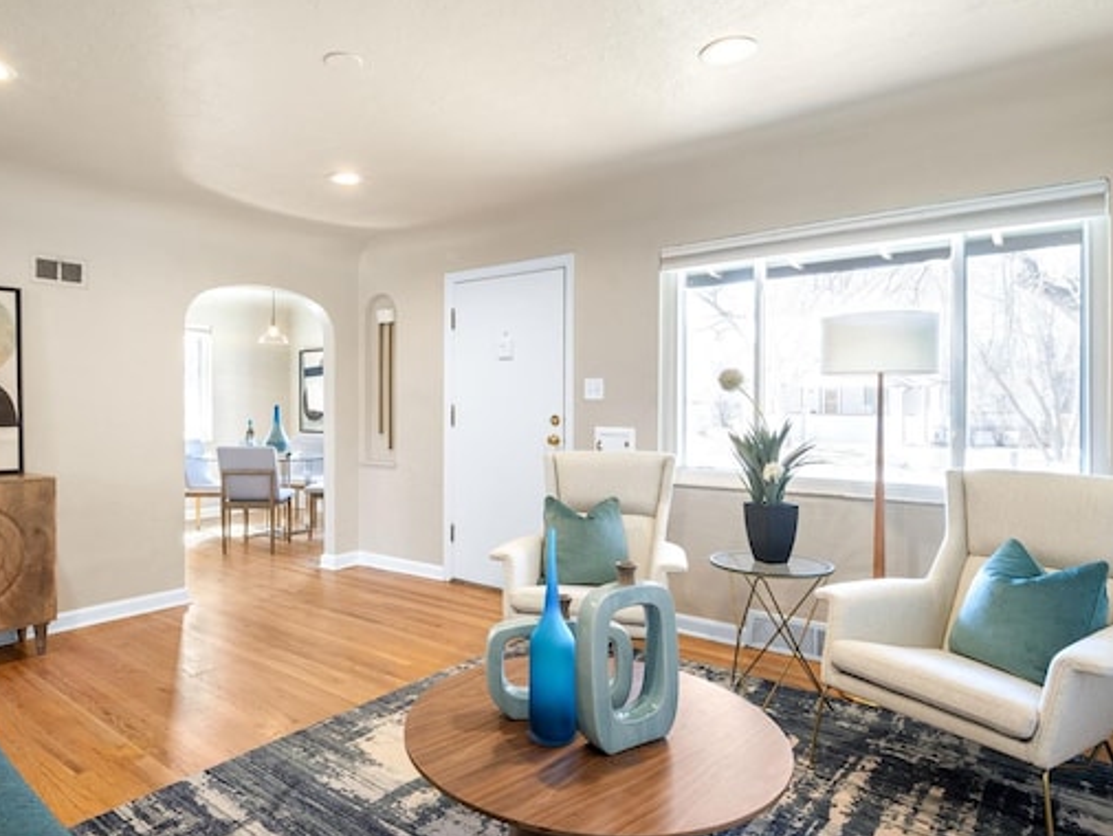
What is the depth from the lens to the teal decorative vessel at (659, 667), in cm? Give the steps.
Opposite edges: (617, 583), (621, 753)
Physical size across the view ≈ 36.7 cm
Size in the image = √((621 - 617)² + (753 - 583)²) = 170 px
Focal length ≈ 720 px
Distance = focal length × physical size / size in the image = 720 × 36.7 / 170 = 155.4 cm
